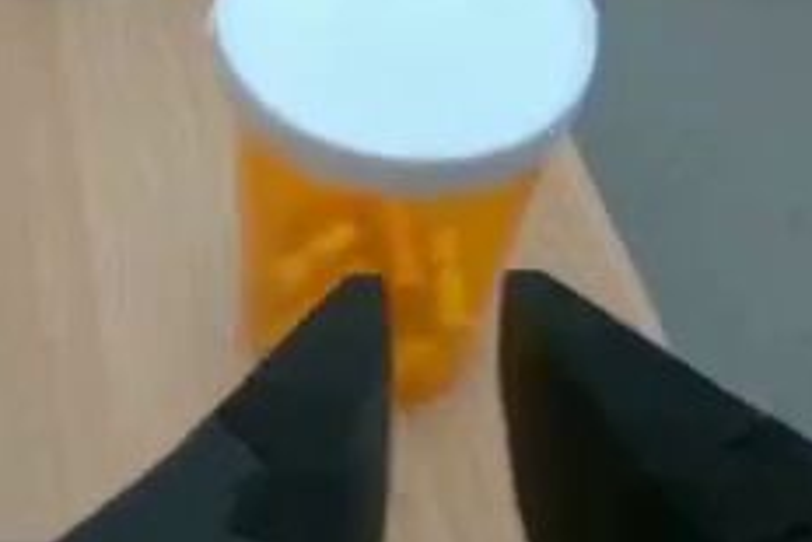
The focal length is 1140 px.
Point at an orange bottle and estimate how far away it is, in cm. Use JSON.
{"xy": [400, 131], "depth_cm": 12.1}
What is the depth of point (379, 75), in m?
0.126
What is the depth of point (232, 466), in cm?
6.7
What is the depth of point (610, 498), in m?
0.074
